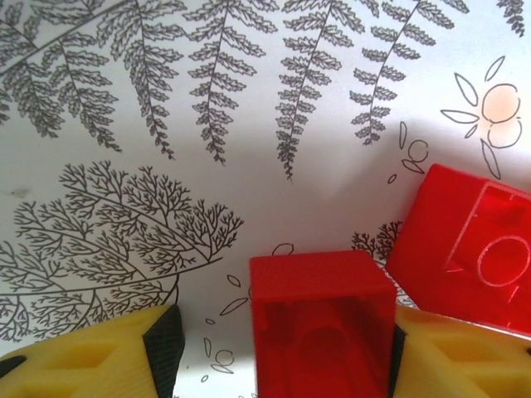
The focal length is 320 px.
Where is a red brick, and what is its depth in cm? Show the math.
Position in the image: (319, 307)
Edges: (252, 324), (394, 324)
Apparent size = 394 - 252 = 142 px
Real size ≈ 3.1 cm
Distance = focal length * real size / apparent size = 320 * 3.1 / 142 = 7.0 cm
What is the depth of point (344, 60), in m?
0.078
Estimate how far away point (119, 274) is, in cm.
8.8
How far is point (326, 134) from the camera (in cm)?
8.3
